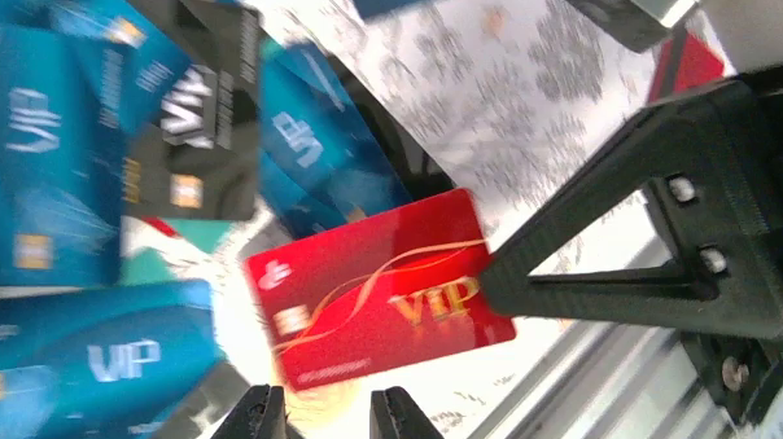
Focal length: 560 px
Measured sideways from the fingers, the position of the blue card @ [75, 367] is 3 inches to the left.
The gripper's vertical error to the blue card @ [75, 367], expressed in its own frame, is 2 inches down.
